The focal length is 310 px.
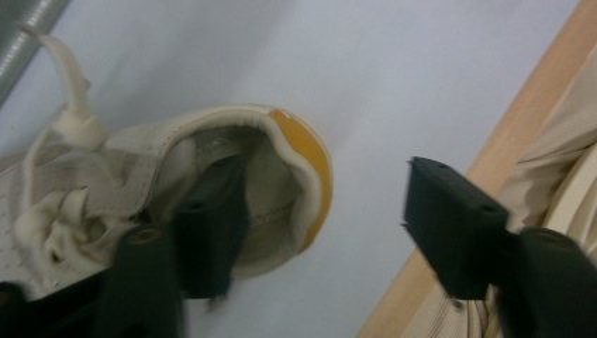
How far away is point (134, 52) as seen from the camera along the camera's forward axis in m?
0.145

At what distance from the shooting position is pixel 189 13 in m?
0.147

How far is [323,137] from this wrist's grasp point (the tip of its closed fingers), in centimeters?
5.3

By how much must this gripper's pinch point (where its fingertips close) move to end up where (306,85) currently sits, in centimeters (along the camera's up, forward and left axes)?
(5.1, 4.4, 0.6)

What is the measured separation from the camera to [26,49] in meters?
0.136

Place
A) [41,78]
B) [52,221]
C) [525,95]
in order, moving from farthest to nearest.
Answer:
[525,95] > [41,78] > [52,221]

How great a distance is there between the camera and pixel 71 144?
71 mm

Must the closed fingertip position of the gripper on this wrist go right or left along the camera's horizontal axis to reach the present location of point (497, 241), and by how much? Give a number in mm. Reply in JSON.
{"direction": "right", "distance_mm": 37}

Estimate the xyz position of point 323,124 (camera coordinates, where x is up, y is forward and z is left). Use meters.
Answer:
(0.023, 0.160, -0.013)

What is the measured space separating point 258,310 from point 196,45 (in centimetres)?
14.0

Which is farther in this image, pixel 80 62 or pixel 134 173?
pixel 80 62

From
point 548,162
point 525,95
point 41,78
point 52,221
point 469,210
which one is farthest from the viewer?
point 548,162

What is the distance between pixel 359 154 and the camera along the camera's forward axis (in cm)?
16.4

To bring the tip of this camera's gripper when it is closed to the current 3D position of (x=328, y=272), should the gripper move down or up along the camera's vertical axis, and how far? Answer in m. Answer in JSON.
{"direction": "down", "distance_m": 0.049}

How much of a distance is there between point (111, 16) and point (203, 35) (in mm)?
42

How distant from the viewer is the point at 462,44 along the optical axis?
6.59 inches

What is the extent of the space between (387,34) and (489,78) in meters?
0.064

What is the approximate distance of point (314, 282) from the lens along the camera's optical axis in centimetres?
16.8

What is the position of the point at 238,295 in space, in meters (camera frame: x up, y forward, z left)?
(-0.067, 0.162, 0.032)

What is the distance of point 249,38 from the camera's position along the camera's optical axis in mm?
152

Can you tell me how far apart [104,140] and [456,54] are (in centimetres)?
17.3

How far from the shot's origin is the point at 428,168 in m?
0.095

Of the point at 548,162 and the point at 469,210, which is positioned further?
the point at 548,162

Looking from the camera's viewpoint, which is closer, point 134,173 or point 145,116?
point 134,173

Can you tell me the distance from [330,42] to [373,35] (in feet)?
0.079

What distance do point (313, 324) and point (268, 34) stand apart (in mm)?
156

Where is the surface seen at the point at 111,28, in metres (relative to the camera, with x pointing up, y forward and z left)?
(0.066, 0.143, 0.088)
